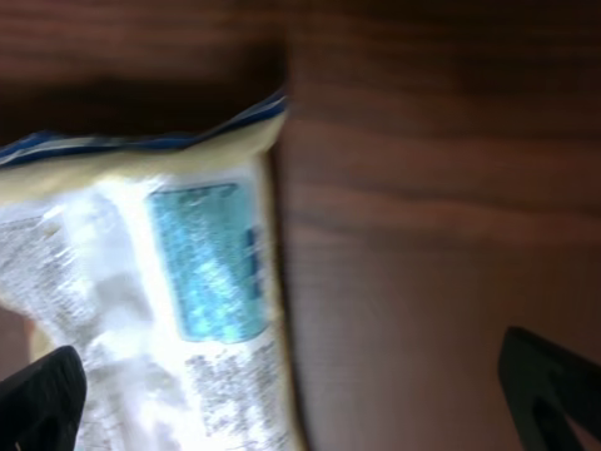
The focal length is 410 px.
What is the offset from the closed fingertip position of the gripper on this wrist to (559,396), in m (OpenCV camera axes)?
(0.053, -0.002, -0.017)

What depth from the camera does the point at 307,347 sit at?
19.2 cm

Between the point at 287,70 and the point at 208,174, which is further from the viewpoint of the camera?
the point at 287,70

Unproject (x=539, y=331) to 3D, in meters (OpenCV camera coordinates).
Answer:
(0.110, 0.049, 0.192)

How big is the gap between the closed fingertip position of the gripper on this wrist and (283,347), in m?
0.100

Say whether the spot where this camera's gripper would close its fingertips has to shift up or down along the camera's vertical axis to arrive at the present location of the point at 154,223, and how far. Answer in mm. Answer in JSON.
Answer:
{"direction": "up", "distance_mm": 35}

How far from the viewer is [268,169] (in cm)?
16.4

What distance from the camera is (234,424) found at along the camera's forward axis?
0.556ft

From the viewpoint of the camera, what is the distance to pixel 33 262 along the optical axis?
0.452 feet

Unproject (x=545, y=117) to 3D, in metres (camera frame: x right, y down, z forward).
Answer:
(0.095, -0.042, 0.161)

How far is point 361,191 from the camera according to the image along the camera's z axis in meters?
0.169

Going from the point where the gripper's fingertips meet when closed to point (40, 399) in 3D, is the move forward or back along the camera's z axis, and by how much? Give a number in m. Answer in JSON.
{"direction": "back", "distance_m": 0.018}

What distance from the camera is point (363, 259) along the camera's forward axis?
7.02 inches

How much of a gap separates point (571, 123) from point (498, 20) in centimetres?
5.0

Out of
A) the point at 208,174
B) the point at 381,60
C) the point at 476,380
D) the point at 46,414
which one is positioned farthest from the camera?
the point at 476,380

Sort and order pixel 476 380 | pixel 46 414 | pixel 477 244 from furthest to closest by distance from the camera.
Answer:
1. pixel 476 380
2. pixel 477 244
3. pixel 46 414

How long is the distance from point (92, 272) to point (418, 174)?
13.0cm

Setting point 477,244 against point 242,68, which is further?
point 477,244

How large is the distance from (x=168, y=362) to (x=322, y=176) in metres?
0.096

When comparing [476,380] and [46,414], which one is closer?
[46,414]

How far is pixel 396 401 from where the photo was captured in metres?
0.202

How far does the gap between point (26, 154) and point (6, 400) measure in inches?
3.53

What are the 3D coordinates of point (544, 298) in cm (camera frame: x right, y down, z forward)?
(10.9, 3.3, 18.6)

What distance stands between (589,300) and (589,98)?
0.089 metres

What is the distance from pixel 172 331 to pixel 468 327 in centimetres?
13.2

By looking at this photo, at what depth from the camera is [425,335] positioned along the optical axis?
191 mm

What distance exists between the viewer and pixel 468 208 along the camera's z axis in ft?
0.565
